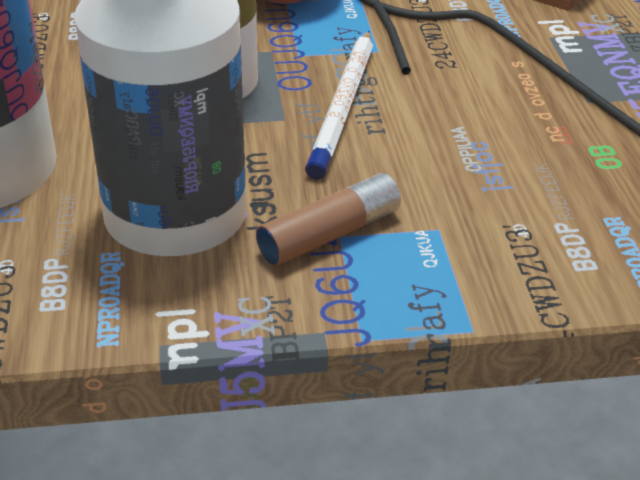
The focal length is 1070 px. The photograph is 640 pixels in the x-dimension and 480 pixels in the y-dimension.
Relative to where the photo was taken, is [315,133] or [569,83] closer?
[315,133]

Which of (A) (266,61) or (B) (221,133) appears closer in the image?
(B) (221,133)

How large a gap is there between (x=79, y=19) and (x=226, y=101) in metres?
0.06

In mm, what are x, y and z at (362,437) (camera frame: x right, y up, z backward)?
(59, -275, -1491)

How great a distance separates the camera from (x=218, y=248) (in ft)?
1.50

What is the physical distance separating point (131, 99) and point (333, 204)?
0.323 feet

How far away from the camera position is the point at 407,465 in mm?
1454

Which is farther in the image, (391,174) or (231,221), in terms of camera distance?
(391,174)

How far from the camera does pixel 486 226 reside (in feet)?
1.55

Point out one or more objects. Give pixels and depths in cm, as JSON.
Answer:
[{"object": "pencil", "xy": [339, 109], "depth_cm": 52.7}]

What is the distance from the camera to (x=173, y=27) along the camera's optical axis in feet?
1.29

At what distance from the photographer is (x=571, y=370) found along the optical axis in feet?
1.43

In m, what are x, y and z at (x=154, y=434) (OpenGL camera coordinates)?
(-0.230, -0.270, -1.489)

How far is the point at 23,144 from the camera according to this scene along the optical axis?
0.47 meters

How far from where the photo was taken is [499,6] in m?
0.63

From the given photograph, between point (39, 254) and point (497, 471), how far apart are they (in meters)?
1.10

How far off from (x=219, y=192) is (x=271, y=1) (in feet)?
0.70

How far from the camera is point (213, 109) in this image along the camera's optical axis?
0.42 meters
